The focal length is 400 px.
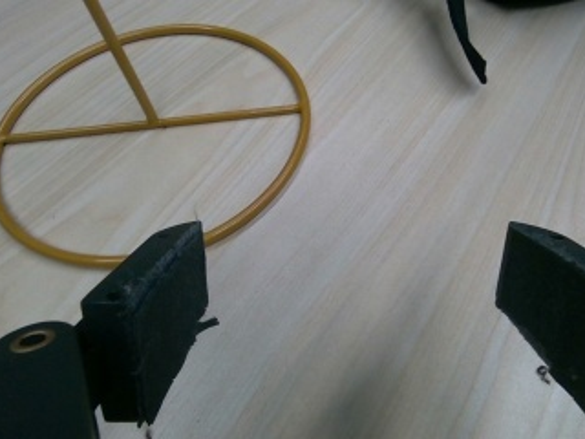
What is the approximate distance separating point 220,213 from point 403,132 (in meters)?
0.095

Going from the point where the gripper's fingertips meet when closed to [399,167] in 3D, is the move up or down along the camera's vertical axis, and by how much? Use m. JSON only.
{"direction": "up", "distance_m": 0.030}

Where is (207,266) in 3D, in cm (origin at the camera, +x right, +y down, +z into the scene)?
(-3.5, 1.9, 16.5)

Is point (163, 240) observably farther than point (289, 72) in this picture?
No

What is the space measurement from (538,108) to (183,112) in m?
0.181

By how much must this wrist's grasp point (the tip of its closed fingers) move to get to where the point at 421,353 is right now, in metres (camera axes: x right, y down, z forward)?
(0.028, 0.041, 0.026)

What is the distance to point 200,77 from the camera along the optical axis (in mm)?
223

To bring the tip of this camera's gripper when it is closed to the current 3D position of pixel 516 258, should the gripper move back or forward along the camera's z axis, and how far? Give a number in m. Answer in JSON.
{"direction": "back", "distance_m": 0.025}

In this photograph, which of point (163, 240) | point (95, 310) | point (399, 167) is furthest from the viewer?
point (399, 167)

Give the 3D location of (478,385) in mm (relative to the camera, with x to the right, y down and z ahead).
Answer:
(63, 57, 131)

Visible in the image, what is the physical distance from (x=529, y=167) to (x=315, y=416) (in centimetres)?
14.0

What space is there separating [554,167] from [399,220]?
78 mm

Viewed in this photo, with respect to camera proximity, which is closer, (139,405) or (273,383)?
(139,405)

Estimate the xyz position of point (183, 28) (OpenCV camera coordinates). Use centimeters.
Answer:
(-6.6, -11.6, 24.4)

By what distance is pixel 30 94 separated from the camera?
0.227 m

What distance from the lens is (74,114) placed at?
8.61 inches

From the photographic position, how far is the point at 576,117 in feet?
0.603

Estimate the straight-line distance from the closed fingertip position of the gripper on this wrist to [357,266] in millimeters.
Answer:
48

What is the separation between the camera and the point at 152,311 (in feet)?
0.236

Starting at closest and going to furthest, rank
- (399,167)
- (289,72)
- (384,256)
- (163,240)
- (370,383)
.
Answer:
(163,240), (370,383), (384,256), (399,167), (289,72)

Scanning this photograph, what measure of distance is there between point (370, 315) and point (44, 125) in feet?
0.640

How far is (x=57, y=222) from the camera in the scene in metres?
0.184

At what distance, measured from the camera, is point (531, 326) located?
82 mm

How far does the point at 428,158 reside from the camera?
0.591 feet

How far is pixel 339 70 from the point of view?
0.706ft

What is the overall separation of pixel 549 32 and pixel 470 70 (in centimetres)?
5.8

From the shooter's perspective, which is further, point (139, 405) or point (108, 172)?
point (108, 172)
